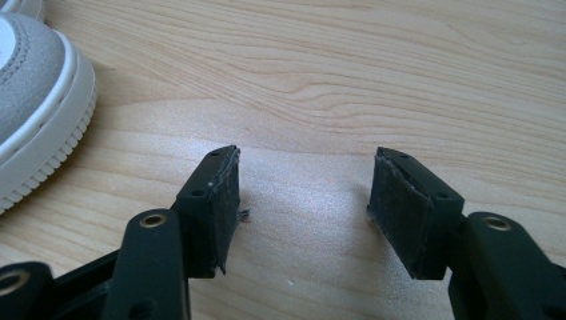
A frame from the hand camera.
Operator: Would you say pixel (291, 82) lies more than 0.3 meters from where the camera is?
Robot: No.
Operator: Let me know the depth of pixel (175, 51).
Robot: 14.8 centimeters or so.
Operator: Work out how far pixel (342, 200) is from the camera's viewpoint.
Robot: Pixel (342, 200) sits about 11.0 centimeters away.
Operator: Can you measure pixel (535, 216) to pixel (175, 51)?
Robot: My estimate is 17.3 centimeters.
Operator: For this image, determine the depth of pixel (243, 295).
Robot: The camera is 9.3 centimeters from pixel (243, 295).
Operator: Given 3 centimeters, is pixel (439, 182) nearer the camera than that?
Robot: No.
